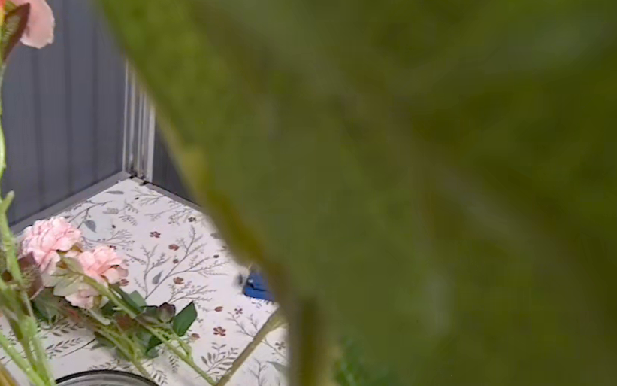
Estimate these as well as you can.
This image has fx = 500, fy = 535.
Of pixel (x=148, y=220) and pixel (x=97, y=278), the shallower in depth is pixel (x=97, y=278).
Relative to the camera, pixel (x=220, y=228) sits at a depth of 7.9cm.
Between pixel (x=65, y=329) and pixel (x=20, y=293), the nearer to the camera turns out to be pixel (x=20, y=293).
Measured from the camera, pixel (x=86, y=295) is 56.1cm away.
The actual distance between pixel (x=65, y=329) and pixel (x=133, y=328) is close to 8.1cm.
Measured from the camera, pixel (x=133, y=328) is 57.2cm away.
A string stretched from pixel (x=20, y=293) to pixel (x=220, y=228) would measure 18.4cm.
